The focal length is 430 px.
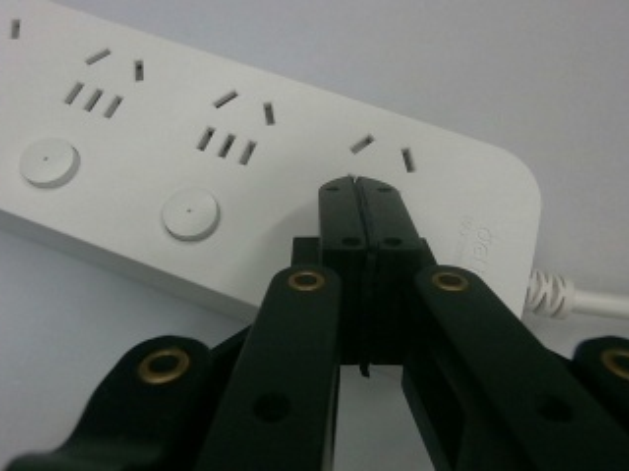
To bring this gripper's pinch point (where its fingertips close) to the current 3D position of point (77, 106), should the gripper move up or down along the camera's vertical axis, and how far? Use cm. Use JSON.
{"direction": "up", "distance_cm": 3.3}

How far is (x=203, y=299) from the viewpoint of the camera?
123mm

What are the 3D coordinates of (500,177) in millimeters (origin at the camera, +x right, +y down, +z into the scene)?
(53, -16, 120)

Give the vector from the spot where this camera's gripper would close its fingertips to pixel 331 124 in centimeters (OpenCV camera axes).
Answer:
(-0.2, -2.8, 1.8)

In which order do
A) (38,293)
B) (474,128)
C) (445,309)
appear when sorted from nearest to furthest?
(445,309)
(38,293)
(474,128)

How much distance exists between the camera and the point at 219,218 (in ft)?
0.376

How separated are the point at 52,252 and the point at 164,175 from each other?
0.054 metres

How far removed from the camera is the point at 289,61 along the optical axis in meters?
0.170

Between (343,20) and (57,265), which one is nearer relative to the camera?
(57,265)

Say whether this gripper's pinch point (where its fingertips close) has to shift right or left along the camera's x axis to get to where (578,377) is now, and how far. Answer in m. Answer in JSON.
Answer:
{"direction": "right", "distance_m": 0.030}

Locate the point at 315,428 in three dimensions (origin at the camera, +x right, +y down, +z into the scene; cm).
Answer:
(0.0, 2.1, 4.6)

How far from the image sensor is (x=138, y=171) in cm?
11.9

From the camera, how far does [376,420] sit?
123mm

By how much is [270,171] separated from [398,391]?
0.074 meters

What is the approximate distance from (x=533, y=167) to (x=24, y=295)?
0.178 m

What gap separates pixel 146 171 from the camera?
119 mm

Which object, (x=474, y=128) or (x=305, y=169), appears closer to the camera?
(x=305, y=169)

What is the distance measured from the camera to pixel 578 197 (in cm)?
15.0

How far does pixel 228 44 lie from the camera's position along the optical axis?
0.568 feet

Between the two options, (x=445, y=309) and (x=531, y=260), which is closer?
(x=445, y=309)

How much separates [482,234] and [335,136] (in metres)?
0.050

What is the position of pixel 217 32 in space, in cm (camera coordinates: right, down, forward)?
(-4.0, -8.4, 17.5)

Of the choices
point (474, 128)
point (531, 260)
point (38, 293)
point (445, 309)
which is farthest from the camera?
point (474, 128)

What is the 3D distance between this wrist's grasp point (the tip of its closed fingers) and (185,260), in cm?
4.2

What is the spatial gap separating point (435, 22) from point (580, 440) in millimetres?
178

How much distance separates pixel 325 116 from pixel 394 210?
0.153ft

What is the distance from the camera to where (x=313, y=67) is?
16.9 cm
